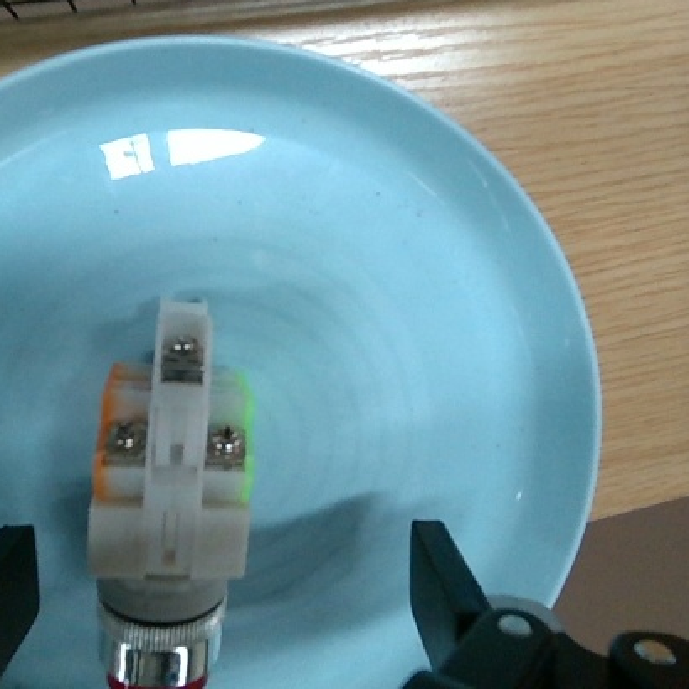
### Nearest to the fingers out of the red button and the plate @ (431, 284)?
Closest is the red button.

